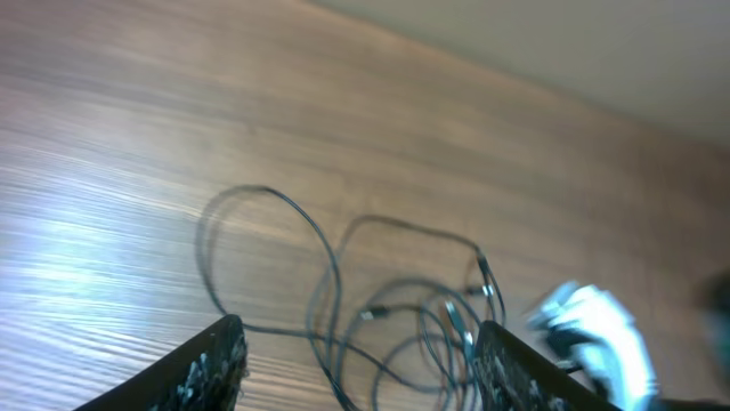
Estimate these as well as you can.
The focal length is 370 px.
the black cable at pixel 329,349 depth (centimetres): 38
